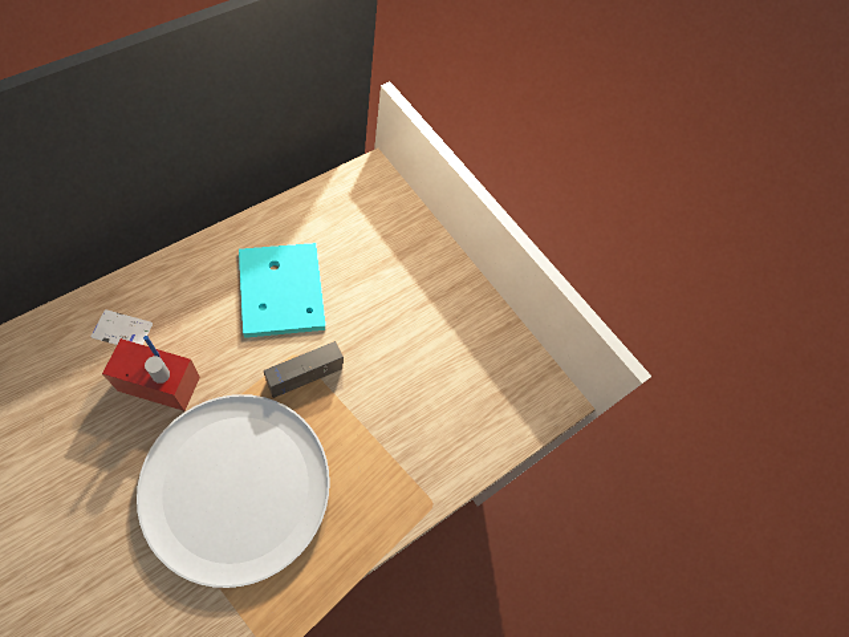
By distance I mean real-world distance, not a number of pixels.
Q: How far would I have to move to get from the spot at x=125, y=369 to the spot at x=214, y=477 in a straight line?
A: Approx. 207 mm
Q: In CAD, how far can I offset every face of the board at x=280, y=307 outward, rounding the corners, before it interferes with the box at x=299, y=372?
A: Approx. 46 mm
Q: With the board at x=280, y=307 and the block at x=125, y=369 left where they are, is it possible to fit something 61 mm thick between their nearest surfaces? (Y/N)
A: Y
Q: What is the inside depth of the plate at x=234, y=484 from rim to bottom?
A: Approx. 17 mm
